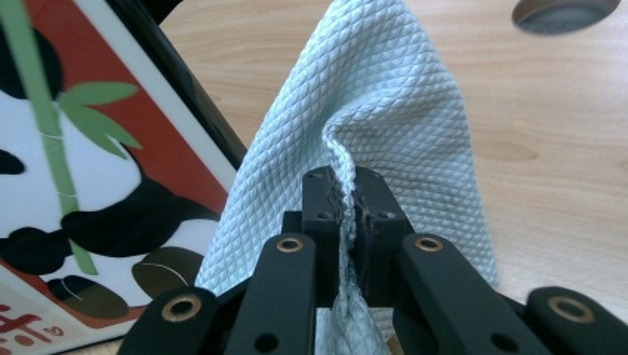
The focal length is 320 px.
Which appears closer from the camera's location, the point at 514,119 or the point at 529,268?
the point at 529,268

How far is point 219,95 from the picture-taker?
31.5 centimetres

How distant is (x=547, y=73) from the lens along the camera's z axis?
0.550 feet

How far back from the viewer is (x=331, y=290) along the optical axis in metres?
0.079

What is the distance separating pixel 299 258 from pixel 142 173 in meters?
0.095

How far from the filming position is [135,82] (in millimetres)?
108

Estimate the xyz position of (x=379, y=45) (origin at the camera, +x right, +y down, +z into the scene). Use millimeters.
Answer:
(20, -39, 94)

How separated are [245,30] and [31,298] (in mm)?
313

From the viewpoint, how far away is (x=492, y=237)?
0.461 feet

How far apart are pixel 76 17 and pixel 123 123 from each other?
36 mm

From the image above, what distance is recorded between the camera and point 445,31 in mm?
218

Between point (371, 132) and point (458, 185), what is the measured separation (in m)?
0.041

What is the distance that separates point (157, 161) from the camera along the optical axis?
0.419 ft

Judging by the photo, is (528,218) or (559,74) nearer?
(528,218)

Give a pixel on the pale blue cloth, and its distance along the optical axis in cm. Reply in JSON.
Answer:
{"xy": [378, 110], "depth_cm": 9.8}

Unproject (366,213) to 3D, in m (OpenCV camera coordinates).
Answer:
(0.014, 0.009, 0.081)

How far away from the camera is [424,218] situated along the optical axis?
0.389 feet

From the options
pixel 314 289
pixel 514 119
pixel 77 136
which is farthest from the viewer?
pixel 514 119
